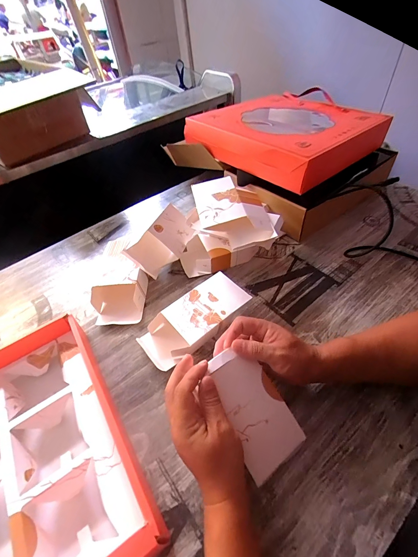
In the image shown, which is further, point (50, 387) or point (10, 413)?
point (50, 387)

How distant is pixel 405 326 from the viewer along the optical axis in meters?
0.378

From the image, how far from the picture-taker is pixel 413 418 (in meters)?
0.371

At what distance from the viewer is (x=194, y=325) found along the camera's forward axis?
0.438 meters

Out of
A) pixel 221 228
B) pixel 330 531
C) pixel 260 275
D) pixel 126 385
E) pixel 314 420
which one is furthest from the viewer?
pixel 260 275

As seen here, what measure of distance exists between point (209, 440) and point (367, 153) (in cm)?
71.1

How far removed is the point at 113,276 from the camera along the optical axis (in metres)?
0.521

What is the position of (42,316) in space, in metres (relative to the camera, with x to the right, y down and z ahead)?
(-0.332, 0.076, 0.547)

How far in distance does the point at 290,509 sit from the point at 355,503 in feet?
0.247

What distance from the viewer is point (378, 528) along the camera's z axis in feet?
0.994

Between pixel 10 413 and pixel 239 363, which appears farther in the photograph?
pixel 10 413

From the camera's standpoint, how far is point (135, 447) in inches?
14.80

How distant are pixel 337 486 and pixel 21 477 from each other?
1.269 feet

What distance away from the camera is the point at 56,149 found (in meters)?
0.959

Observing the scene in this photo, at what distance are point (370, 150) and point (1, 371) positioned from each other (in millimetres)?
877

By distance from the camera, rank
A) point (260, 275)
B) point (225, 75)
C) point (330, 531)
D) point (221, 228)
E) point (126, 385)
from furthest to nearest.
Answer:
1. point (225, 75)
2. point (260, 275)
3. point (221, 228)
4. point (126, 385)
5. point (330, 531)

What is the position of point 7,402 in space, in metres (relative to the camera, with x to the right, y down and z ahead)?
(-0.294, 0.181, 0.400)

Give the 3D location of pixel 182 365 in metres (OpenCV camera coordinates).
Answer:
(-0.033, 0.111, 0.351)

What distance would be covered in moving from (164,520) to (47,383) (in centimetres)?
27.2

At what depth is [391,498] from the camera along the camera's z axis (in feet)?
1.046

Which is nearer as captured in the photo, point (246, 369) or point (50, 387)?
point (246, 369)

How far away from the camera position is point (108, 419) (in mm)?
352

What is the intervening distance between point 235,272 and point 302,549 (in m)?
0.417
